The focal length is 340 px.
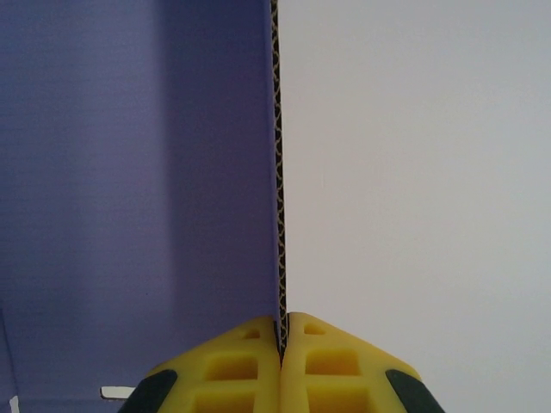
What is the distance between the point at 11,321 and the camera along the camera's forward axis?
0.470 ft

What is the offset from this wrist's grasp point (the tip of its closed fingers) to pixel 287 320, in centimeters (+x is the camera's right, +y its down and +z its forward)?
(0.1, -0.7, -0.9)

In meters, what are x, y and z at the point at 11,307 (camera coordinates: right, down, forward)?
(-0.114, 0.043, 0.142)

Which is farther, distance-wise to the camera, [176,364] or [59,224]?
[59,224]

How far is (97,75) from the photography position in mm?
126

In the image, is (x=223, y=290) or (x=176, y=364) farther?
(x=223, y=290)

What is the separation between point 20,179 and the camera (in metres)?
0.135

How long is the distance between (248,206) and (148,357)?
0.077 m

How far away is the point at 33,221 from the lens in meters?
0.137

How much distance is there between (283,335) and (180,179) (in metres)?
0.076

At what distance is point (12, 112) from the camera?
13.0 centimetres

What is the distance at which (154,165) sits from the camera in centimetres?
12.9

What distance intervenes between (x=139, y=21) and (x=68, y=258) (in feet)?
0.319

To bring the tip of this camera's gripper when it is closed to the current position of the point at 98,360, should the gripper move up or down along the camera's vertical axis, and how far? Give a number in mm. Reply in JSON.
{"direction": "down", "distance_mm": 30}

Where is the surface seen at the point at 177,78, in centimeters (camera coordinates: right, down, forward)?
(-3.7, -4.7, 12.4)

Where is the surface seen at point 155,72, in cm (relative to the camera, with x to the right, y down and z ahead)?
(-4.5, -5.0, 12.4)

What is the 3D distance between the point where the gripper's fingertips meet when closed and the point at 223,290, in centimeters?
4.6

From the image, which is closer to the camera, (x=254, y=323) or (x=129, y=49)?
(x=254, y=323)

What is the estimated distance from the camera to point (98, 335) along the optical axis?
0.458ft

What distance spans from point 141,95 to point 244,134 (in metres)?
0.042

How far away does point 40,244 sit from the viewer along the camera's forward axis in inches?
5.42

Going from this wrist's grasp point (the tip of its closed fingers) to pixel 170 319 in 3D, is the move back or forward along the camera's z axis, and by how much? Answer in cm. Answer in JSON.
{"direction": "forward", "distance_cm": 4.3}

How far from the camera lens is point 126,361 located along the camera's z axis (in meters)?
0.139

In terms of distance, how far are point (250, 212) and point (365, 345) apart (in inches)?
2.71

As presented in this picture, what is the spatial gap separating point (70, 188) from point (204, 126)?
0.197 feet
